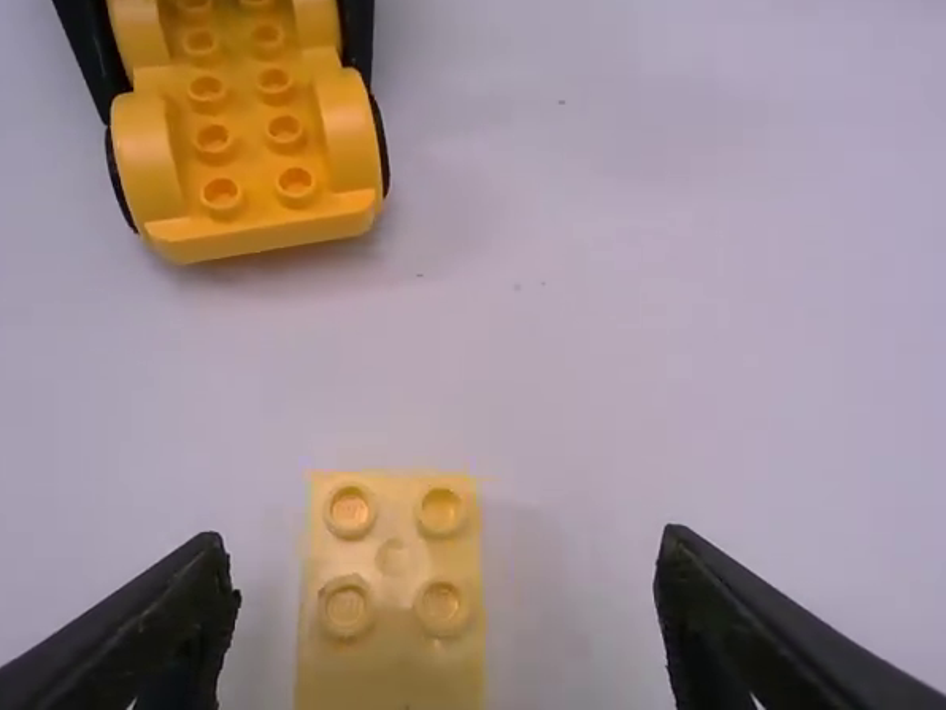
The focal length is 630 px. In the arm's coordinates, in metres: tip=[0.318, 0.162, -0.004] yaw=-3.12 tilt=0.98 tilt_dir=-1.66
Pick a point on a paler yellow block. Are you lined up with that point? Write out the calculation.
Paler yellow block: pixel (391, 639)
Spot straight below the gripper: (432, 578)
Error right in the image ~ -0.007 m
Error up in the image ~ -0.010 m
Image right, in the arm's axes = (cos(yaw), sin(yaw)) = (cos(-3.12), sin(-3.12)) = (-1.000, -0.022)
Image up, in the arm's axes = (-sin(yaw), cos(yaw)) = (0.022, -1.000)
Move = error right * image right + error up * image up = -0.007 * (-1.000, -0.022) + (-0.010) * (0.022, -1.000) = (0.007, 0.010) m
Goal = tip + move = (0.318, 0.162) + (0.007, 0.010) = (0.325, 0.172) m
Distance to move = sqrt(0.007**2 + 0.010**2) = 0.012 m
Lined up (within 0.02 m)? 0.012 < 0.02, so yes
